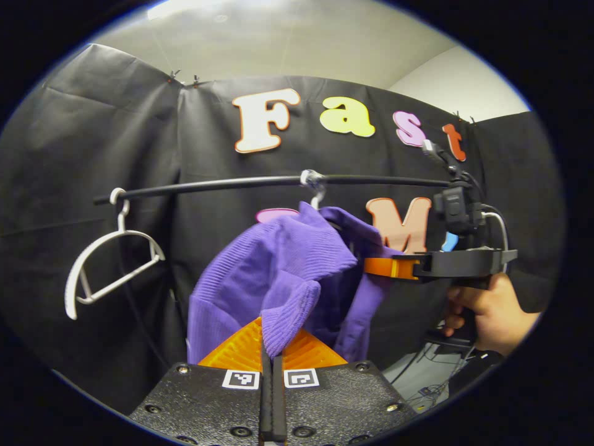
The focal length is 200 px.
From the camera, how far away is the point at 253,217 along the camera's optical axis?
643 millimetres

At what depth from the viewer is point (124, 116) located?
32.3cm

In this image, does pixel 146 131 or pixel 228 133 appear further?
pixel 228 133

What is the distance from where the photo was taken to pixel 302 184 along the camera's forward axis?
0.30 m

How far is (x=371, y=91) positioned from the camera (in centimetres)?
68.8

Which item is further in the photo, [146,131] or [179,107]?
[179,107]

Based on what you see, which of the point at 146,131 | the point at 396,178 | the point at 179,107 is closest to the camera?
the point at 396,178

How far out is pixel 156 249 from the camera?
1.367ft

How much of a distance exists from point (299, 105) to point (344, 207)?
48.4cm

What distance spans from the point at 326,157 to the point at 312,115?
0.687 ft

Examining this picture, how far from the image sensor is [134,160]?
1.308ft

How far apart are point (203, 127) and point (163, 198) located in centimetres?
35.9

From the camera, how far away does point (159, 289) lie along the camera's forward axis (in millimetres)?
533

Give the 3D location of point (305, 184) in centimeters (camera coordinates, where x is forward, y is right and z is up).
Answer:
(30.3, 1.4, 6.7)

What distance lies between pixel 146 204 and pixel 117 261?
8.45 inches

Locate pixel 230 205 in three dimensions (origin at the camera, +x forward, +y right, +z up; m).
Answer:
(0.632, -0.221, 0.068)

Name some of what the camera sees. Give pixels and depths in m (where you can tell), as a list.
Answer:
- purple sweater (271, 279)
- bare white hanger (107, 273)
- rail (222, 184): 0.277 m
- black cloth wall (79, 155)

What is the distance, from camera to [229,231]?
635 millimetres
